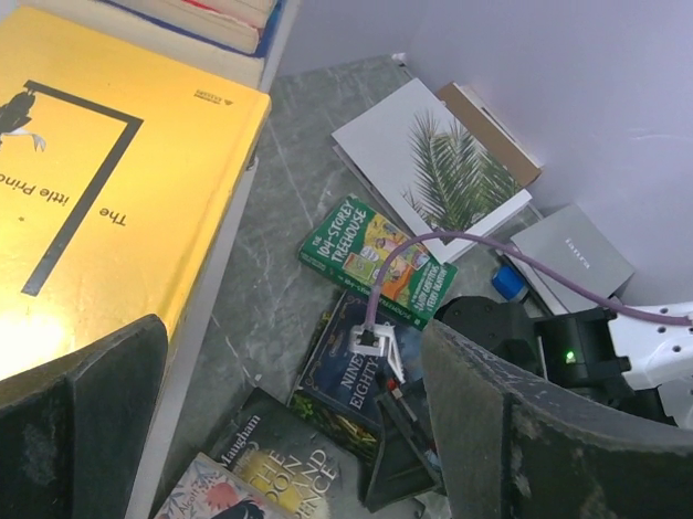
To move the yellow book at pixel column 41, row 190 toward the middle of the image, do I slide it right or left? right
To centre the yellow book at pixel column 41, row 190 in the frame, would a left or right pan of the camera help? left
